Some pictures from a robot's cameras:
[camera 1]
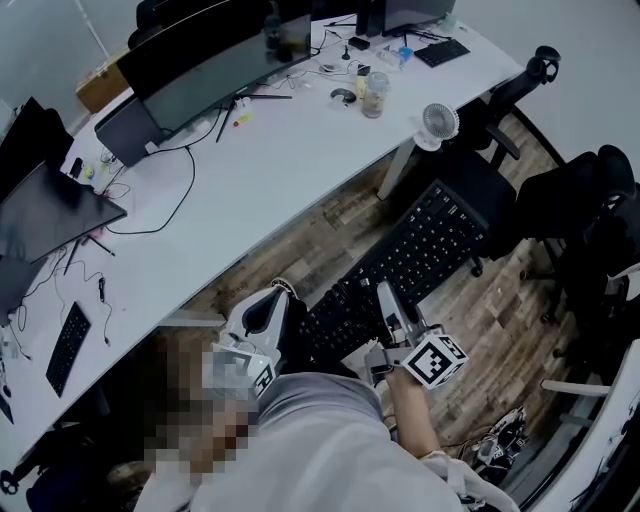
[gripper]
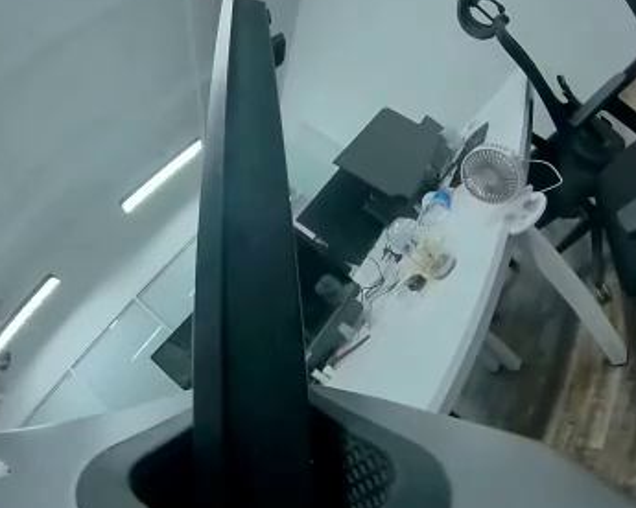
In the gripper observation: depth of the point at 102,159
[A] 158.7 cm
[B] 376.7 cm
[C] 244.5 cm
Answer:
C
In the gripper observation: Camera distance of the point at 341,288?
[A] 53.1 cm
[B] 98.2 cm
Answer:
B
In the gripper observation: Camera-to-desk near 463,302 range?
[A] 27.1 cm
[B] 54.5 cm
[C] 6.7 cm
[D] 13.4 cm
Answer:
B
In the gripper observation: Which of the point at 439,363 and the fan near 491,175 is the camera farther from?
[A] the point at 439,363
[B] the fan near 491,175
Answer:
B
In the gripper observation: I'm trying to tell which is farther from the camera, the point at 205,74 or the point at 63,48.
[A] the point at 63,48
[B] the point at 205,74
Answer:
B
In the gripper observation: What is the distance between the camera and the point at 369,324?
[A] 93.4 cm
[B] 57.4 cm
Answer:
A
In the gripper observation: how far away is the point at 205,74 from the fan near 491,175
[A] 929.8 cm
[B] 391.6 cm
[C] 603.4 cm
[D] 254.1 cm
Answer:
B
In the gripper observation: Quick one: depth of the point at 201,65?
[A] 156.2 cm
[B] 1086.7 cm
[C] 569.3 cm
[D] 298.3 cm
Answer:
D
